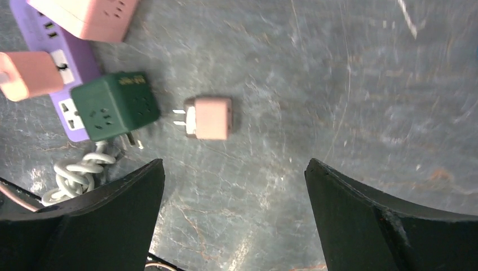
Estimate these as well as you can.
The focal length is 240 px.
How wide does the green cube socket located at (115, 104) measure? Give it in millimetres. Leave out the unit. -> 74
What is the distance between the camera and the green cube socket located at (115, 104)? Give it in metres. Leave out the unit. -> 0.226
